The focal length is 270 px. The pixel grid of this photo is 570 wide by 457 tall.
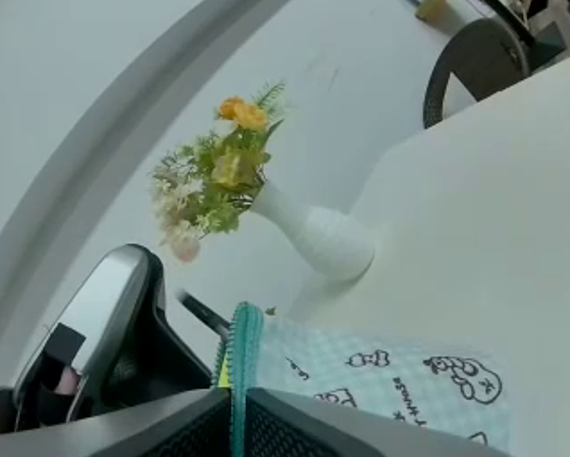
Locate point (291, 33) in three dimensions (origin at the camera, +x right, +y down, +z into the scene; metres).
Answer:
(0.046, -0.803, 1.004)

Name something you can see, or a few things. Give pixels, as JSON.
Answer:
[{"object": "pencil pouch", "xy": [393, 373]}, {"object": "pen", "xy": [199, 316]}]

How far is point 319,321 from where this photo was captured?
0.446 m

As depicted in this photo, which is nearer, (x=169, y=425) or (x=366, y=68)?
(x=169, y=425)

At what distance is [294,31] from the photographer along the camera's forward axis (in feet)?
3.322

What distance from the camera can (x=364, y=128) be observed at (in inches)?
38.98

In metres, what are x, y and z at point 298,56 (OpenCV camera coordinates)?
(0.067, -0.670, 0.980)

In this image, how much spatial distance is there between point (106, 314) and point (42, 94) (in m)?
0.834

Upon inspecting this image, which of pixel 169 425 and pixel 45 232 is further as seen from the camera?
pixel 45 232

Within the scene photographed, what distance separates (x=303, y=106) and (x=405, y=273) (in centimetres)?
78.1

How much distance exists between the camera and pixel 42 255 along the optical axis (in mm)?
583

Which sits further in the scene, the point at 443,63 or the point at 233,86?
the point at 443,63

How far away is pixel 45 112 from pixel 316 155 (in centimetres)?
81.9

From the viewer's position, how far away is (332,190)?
88.8cm

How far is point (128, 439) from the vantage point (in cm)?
5.3

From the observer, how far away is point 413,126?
3.540ft

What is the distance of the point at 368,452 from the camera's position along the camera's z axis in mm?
57

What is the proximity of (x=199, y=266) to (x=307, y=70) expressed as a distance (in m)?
0.821
